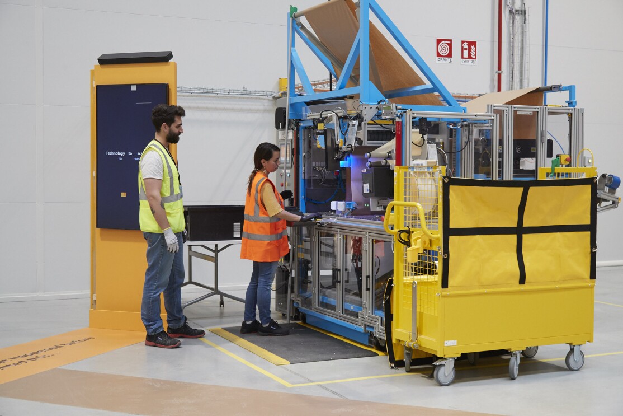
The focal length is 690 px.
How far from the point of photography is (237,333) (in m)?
6.01

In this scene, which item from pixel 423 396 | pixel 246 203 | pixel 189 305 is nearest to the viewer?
pixel 423 396

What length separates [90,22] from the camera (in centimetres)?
788

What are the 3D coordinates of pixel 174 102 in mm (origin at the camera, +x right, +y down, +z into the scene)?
(-1183, -911, 5918)

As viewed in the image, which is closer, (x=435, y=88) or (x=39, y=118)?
(x=435, y=88)

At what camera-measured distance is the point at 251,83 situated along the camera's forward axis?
8.60m

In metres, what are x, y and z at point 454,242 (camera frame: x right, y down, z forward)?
(0.92, 0.22, 4.38)

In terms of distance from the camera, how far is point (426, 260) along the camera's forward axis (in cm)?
472

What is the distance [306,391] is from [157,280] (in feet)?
5.65

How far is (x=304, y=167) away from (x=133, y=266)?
1.82 m

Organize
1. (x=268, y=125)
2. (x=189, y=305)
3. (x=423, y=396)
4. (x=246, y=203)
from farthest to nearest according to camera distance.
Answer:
(x=268, y=125) > (x=189, y=305) > (x=246, y=203) > (x=423, y=396)

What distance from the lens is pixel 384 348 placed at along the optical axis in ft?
17.5

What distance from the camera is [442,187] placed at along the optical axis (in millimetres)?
4316

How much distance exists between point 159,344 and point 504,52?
22.4ft

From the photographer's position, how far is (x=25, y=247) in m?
7.74

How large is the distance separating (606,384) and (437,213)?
1.63 meters

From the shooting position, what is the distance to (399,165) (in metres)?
4.91

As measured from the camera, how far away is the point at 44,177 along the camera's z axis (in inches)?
307

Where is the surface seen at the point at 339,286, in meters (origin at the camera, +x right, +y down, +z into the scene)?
(0.23, 0.66, 5.76)

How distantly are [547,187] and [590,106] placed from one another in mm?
6707

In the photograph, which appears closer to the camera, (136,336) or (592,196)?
(592,196)

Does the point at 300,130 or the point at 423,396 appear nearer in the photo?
the point at 423,396

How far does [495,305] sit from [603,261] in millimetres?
6921
